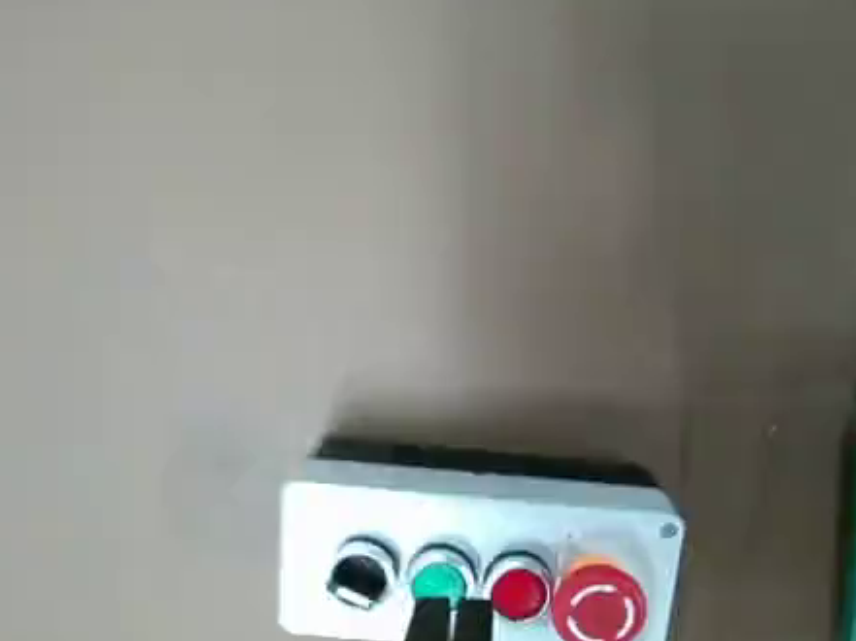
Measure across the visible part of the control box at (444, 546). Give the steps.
Real size ≈ 17.0 cm
Edges: (280, 533), (677, 565)
Size in pixels = √((677 − 280)² + (565 − 533)²) = 398 px
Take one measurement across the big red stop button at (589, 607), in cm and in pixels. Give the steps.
Real size ≈ 3.7 cm
Edges: (554, 607), (645, 607)
Size in pixels = 645 − 554 = 91 px
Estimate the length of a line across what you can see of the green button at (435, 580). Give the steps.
Real size ≈ 2.2 cm
Edges: (415, 577), (466, 586)
Size in pixels = √((466 − 415)² + (586 − 577)²) = 52 px
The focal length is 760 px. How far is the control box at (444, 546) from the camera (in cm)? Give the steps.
Depth = focal length × real size / size in pixels = 760 × 17.0 / 398 = 32.5 cm
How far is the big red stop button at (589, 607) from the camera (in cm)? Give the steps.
Depth = focal length × real size / size in pixels = 760 × 3.7 / 91 = 30.9 cm
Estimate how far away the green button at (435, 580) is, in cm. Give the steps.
Depth = focal length × real size / size in pixels = 760 × 2.2 / 52 = 32.2 cm
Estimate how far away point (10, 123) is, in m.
0.340
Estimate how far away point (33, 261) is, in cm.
35.5
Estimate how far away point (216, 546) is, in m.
0.390
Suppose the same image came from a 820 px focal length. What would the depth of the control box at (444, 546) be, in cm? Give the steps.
Depth = focal length × real size / size in pixels = 820 × 17.0 / 398 = 35.0 cm
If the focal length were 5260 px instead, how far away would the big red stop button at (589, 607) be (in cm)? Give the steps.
Depth = focal length × real size / size in pixels = 5260 × 3.7 / 91 = 213.9 cm
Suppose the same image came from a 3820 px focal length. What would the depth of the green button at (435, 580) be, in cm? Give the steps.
Depth = focal length × real size / size in pixels = 3820 × 2.2 / 52 = 161.6 cm
